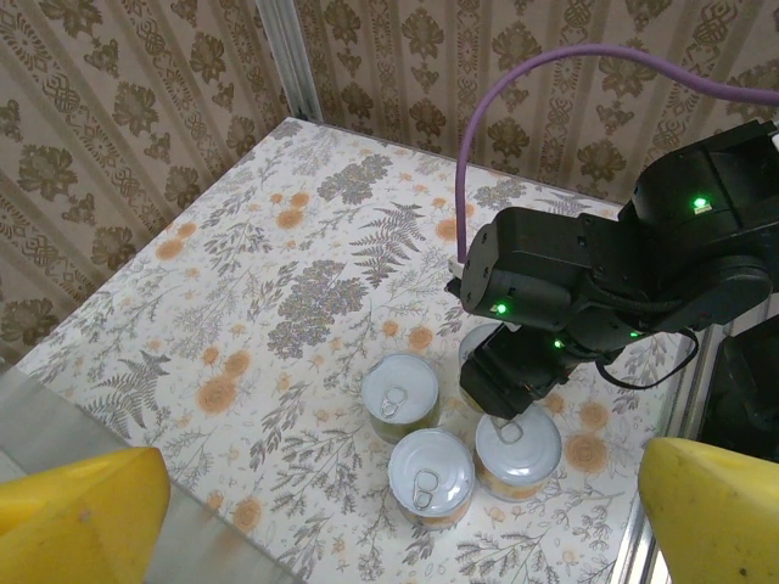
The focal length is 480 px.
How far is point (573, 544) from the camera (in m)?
0.416
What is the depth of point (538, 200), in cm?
67.2
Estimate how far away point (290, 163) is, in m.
0.784
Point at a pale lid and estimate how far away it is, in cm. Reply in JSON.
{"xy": [431, 465], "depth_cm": 41.2}
